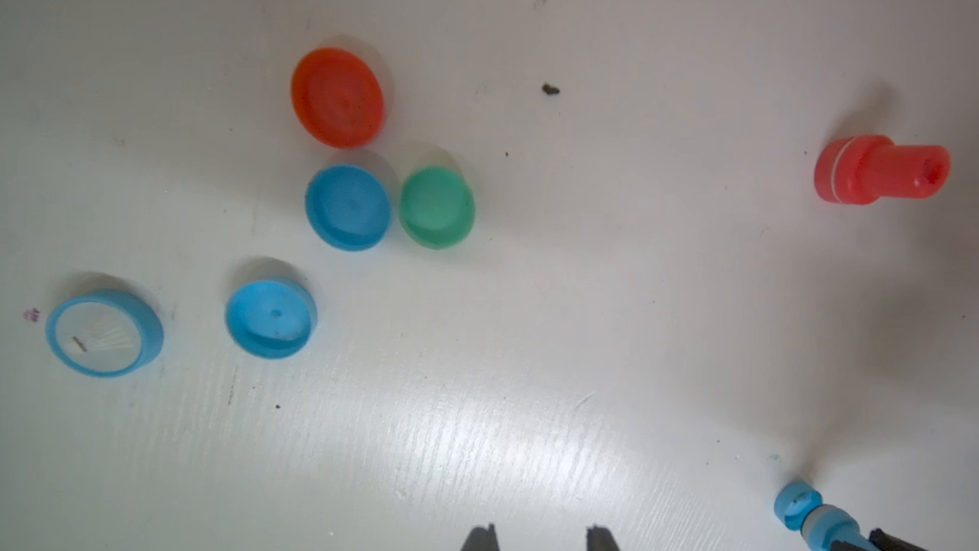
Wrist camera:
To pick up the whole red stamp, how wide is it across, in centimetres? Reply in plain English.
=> I'd put it at 2.4 cm.
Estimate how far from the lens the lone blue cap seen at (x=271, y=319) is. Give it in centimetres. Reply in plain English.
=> About 14.2 cm from the camera.
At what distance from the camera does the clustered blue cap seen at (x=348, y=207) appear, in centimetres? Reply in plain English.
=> It's 13.6 cm away.
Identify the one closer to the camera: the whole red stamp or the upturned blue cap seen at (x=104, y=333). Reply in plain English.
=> The upturned blue cap is closest.
